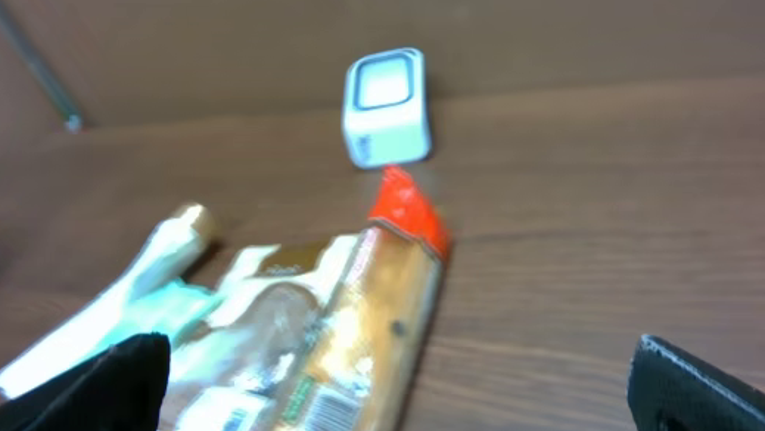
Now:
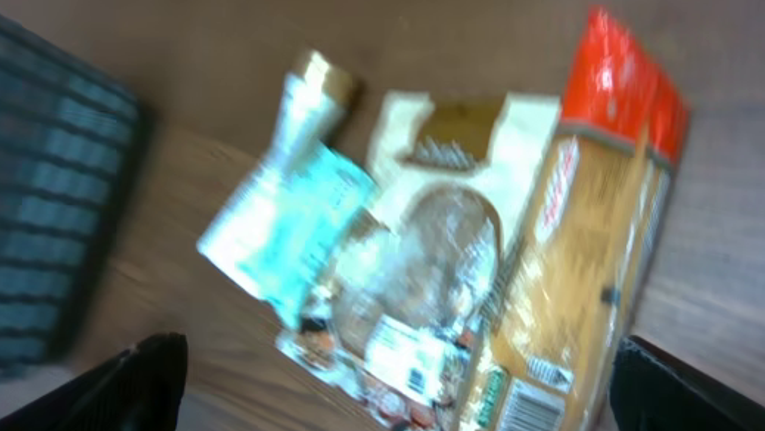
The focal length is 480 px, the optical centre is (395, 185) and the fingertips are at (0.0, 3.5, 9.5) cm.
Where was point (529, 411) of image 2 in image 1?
[332, 408]
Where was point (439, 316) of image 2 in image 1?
[261, 377]
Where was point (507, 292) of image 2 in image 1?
[321, 326]
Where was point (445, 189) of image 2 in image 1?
[280, 285]
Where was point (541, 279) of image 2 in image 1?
[348, 311]
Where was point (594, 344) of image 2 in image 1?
[385, 362]
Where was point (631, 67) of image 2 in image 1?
[412, 193]
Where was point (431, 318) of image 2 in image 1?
[253, 378]
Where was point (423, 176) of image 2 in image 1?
[265, 281]
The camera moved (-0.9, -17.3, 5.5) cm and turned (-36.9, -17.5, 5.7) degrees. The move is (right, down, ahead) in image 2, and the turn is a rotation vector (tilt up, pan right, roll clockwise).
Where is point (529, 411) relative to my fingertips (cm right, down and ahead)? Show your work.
Same point in image 1: (332, 408)
Lens distortion: small
With the camera's turn undone = (332, 408) rotated by (36.9, 17.5, -5.7) degrees = (490, 79)
Parallax in y = 79 - 411 = -332 px
Pixels from centre = 79 - 185 = -106 px
Depth = (focal length * move down - pixels from centre * move ahead) / parallax = (480 * (-17.3) - (-106) * 5.5) / (-332) = (-8304 - (-583)) / (-332) = -7721 / (-332) = 23.3 cm
Right of the camera = (x - centre x) * depth / focal length = (529 - 395) * 23.3 / 480 = 6.5 cm
Down from the camera = (y - centre y) * depth / focal length = (411 - 185) * 23.3 / 480 = 11.0 cm
Offset = (right, down, depth) - fingertips = (6.5, 11.0, 23.3) - (0.0, 3.5, 9.5) = (6.5, 7.5, 13.8) cm
Is that point where the fingertips would close? no
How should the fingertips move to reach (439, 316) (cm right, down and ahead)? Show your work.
Same point in image 1: (261, 377)
Lens distortion: small
With the camera's turn undone = (261, 377) rotated by (36.9, 17.5, -5.7) degrees = (421, 57)
Parallax in y = 57 - 316 = -259 px
Pixels from centre = 57 - 185 = -128 px
Depth = (focal length * move down - pixels from centre * move ahead) / parallax = (480 * (-17.3) - (-128) * 5.5) / (-259) = (-8304 - (-704)) / (-259) = -7600 / (-259) = 29.3 cm
Right of the camera = (x - centre x) * depth / focal length = (439 - 395) * 29.3 / 480 = 2.7 cm
Down from the camera = (y - centre y) * depth / focal length = (316 - 185) * 29.3 / 480 = 8.0 cm
Offset = (right, down, depth) - fingertips = (2.7, 8.0, 29.3) - (0.0, 3.5, 9.5) = (2.7, 4.5, 19.8) cm
Is that point where the fingertips would close? no
